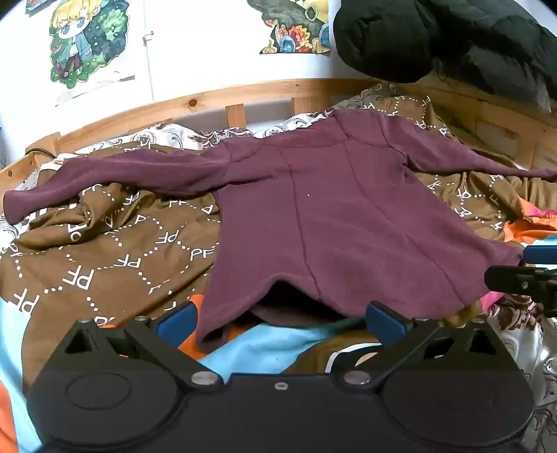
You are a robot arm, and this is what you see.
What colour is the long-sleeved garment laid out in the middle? Dark maroon or plum
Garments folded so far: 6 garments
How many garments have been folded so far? So far, 6 garments have been folded.
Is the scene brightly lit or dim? Brightly lit
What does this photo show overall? A long-sleeved garment is spread out on a bed with a wooden frame, over rumpled patterned bedding. Cartoon-style pictures hang on the white wall behind it, and a dark bundle of material sits at the upper right. Black gripper parts are visible along the bottom and right edges.
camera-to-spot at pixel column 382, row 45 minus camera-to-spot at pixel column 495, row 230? around 10.8 centimeters
